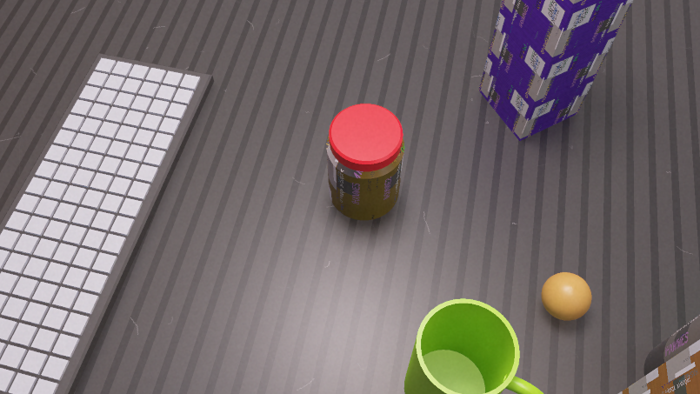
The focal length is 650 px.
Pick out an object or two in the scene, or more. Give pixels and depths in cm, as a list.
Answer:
- jar (364, 161): 52.3 cm
- ball (566, 296): 53.2 cm
- keyboard (71, 236): 58.2 cm

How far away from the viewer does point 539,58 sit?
0.563m

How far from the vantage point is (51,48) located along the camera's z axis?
2.347 feet

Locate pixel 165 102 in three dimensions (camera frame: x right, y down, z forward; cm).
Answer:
(-18.6, -9.6, 65.7)

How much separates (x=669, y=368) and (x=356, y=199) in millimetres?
299

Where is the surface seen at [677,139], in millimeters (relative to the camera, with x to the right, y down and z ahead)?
(324, -57, 654)

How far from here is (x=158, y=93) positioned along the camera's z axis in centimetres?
66.2

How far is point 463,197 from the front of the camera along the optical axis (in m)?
0.621

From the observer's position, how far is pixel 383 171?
539 millimetres

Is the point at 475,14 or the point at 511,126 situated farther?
the point at 475,14

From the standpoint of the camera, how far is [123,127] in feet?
2.104

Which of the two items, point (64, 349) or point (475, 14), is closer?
point (64, 349)

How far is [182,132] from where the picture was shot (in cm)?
64.2

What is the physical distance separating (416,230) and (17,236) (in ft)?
1.181

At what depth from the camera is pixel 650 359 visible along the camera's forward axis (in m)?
0.534

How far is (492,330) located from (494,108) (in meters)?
0.278

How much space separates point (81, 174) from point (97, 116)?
0.068 metres

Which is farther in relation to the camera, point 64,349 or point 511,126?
point 511,126
